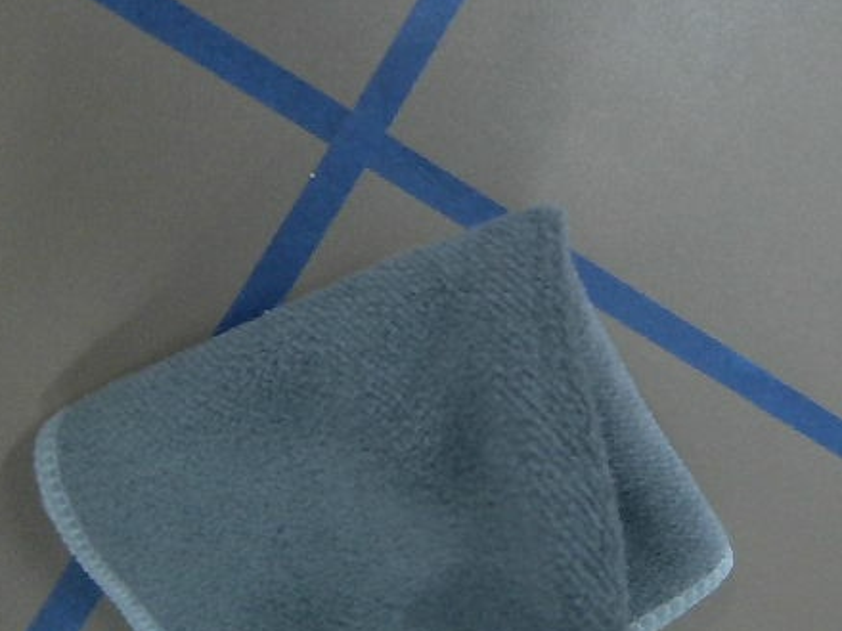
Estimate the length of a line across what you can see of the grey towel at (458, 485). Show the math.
Real size ≈ 13.2 cm
Endpoints: (134, 630), (644, 403)
Size in pixels = √((644 - 134)² + (630 - 403)²) = 558 px
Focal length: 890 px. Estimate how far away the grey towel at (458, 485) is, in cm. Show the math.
Depth = focal length · real size / size in pixels = 890 · 13.2 / 558 = 21.1 cm
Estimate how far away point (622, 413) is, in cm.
22.8
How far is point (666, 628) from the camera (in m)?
0.253
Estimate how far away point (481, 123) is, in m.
0.233
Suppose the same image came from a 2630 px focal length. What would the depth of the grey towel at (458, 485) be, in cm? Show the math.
Depth = focal length · real size / size in pixels = 2630 · 13.2 / 558 = 62.2 cm
